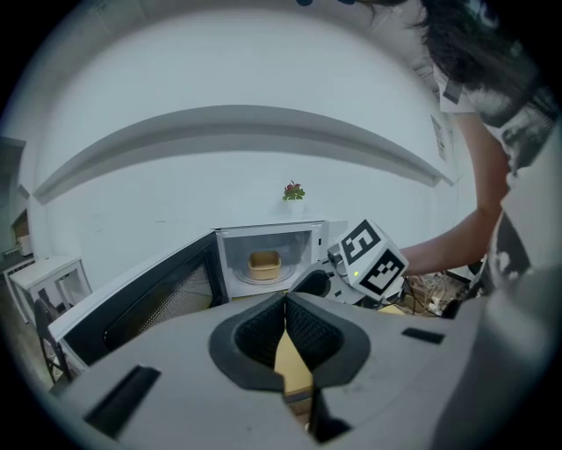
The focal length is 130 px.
can see the container ... yes
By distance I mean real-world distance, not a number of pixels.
point-to-point distance the spot at pixel (384, 160)–the spot at pixel (356, 195) ... 0.45 meters
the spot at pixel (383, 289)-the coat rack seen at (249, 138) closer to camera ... no coat rack visible
